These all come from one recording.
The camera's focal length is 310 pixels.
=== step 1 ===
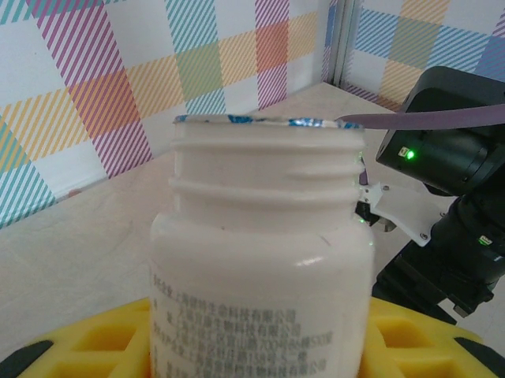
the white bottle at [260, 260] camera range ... 4.8 cm
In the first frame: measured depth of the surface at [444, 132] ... 18.3 cm
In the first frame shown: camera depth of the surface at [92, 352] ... 5.8 cm
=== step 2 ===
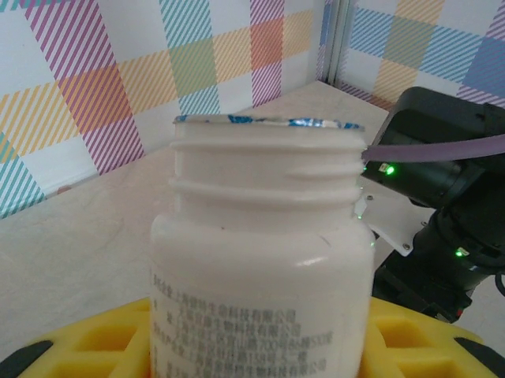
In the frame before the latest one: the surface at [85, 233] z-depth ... 45.3 cm
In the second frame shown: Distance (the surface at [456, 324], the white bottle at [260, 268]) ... 39.7 cm
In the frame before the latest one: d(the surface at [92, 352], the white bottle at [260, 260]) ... 3.8 cm
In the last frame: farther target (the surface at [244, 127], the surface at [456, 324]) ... The surface at [456, 324]
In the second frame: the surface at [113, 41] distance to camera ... 44.6 cm
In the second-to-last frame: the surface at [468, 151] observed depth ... 18.0 cm
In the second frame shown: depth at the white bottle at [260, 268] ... 4.7 cm
